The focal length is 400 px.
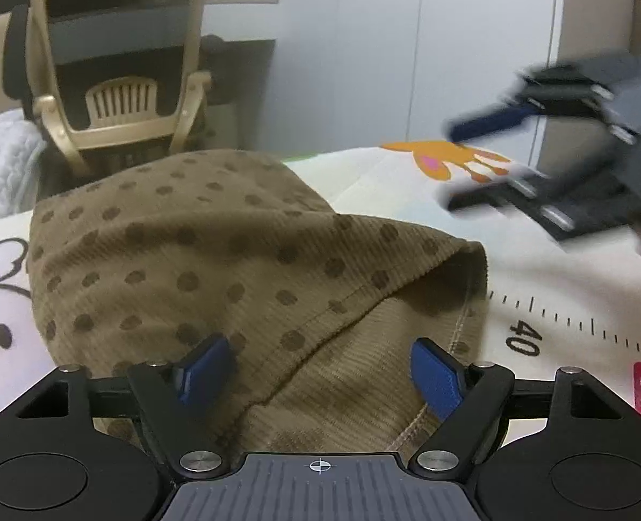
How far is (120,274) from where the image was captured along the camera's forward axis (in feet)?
0.533

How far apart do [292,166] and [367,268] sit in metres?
0.226

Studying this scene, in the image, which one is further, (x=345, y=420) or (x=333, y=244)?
(x=333, y=244)

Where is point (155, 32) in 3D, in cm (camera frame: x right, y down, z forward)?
(-42.8, -58.9, 86.4)

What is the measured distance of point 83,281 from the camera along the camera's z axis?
0.525 feet

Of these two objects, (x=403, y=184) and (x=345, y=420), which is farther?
(x=403, y=184)

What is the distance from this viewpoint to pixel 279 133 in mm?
1636

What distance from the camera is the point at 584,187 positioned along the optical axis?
0.152 metres

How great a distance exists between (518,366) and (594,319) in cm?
8.9

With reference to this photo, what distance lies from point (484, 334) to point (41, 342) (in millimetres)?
261

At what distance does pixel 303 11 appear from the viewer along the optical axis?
1248 millimetres

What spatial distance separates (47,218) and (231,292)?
0.403 feet

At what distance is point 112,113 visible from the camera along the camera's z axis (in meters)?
0.905

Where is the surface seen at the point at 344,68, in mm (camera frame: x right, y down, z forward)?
(74, -603, 1169)

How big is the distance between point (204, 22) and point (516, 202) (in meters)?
1.469

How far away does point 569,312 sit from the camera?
240 mm

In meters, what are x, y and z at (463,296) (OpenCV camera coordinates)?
(0.079, 0.020, 0.214)

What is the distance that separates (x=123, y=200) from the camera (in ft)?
0.639

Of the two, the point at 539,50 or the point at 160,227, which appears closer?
the point at 160,227

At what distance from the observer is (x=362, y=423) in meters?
0.142

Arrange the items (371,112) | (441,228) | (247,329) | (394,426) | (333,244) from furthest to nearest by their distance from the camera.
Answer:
1. (371,112)
2. (441,228)
3. (333,244)
4. (247,329)
5. (394,426)

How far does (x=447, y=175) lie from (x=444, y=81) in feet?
1.904

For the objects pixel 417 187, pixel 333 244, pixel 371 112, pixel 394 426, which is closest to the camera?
pixel 394 426
